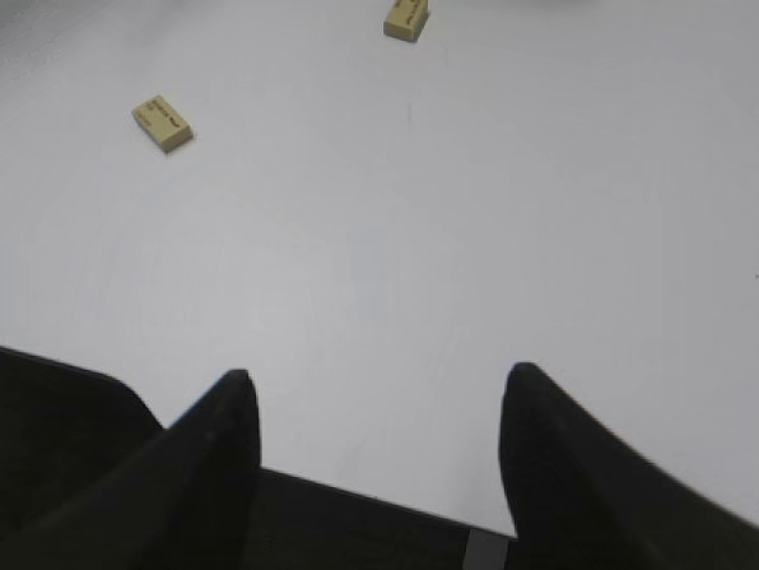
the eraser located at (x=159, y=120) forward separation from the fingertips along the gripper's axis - 28.9 cm
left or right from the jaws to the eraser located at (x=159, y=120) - left
